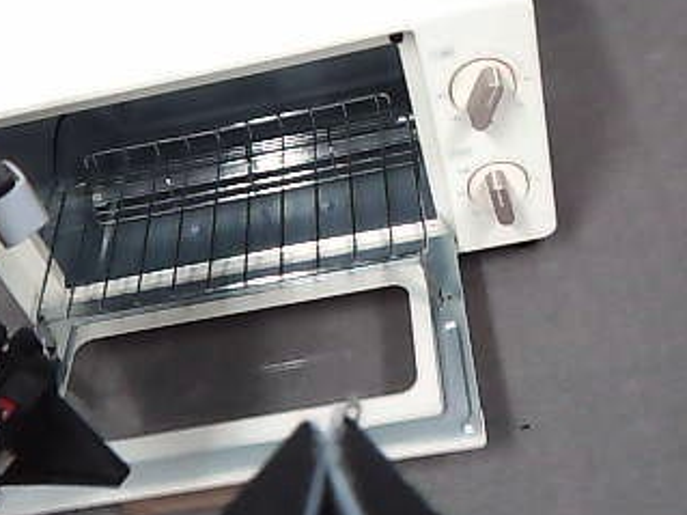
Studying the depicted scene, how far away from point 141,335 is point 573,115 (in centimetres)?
36.5

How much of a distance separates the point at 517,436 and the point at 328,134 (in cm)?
28.1

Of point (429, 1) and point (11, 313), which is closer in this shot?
point (429, 1)

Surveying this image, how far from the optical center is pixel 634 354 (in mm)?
581

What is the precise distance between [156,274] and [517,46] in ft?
0.929

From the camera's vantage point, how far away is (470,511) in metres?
0.531

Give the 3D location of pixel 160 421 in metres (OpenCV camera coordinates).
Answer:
(-0.117, 0.105, 0.619)

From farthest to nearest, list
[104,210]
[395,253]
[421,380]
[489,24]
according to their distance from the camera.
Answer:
[104,210] → [395,253] → [421,380] → [489,24]

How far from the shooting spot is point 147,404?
63.2 centimetres

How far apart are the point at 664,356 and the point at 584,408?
59mm

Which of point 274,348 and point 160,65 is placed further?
point 274,348

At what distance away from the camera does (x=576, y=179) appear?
69.8 cm

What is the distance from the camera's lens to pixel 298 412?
0.598 metres

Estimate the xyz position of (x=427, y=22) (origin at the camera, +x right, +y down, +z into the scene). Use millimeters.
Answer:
(45, -125, 515)

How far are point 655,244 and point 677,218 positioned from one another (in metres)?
0.028

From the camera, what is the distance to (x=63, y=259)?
0.647 m

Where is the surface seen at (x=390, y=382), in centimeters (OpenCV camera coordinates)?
(3.0, 7.8, 60.4)

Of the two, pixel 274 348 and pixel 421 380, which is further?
pixel 274 348

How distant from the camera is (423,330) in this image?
0.592 metres

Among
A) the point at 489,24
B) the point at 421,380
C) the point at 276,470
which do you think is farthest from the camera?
the point at 421,380

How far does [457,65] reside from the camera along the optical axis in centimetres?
53.4

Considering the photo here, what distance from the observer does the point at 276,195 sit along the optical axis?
69.5 cm

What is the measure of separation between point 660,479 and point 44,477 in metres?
0.318
